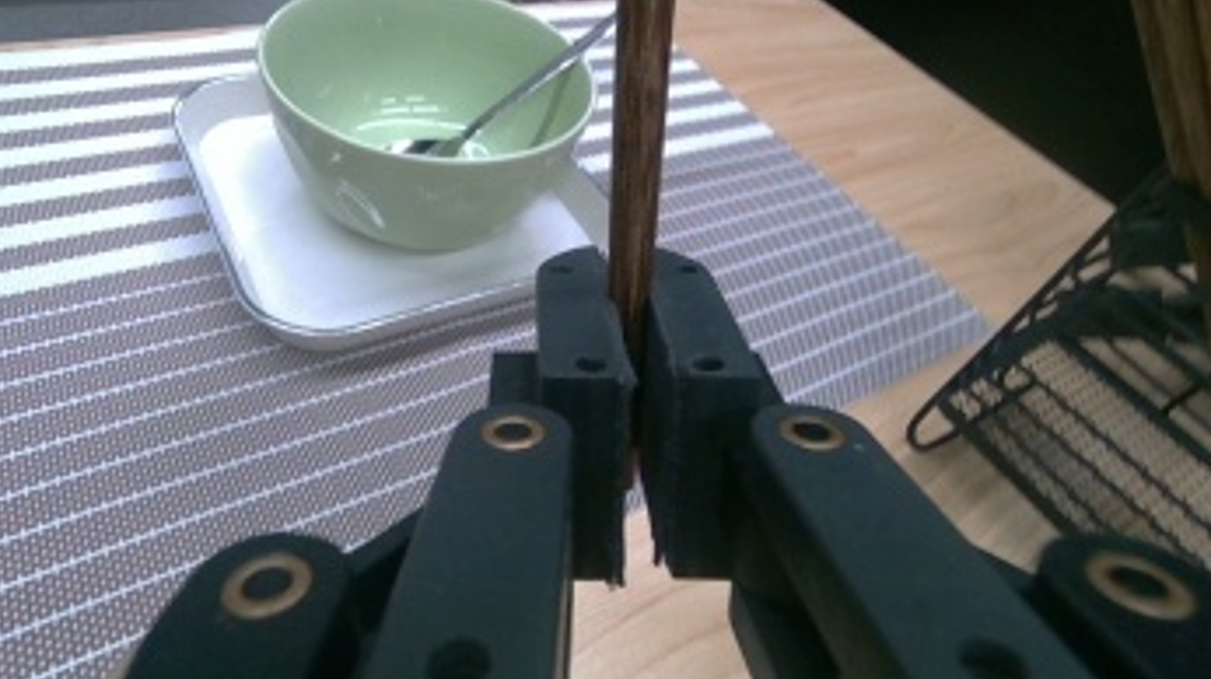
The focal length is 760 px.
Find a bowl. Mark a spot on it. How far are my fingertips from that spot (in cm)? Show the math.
Where the fingertips would meet: pixel (605, 320), depth ≈ 11.4 cm
Bowl: pixel (386, 54), depth ≈ 31.7 cm
Ahead = object depth - fingertip depth = 31.7 - 11.4 = 20.3 cm
Right of the fingertips ≈ -7.4 cm
Down from the fingertips ≈ -9.7 cm
Distance = √(ahead² + right² + down²) = √(20.3² + (-7.4)² + (-9.7)²) = 23.7 cm
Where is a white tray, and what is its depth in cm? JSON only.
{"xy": [341, 292], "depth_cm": 27.5}
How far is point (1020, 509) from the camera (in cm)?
27.3
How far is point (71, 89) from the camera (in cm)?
32.6
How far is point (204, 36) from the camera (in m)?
0.374
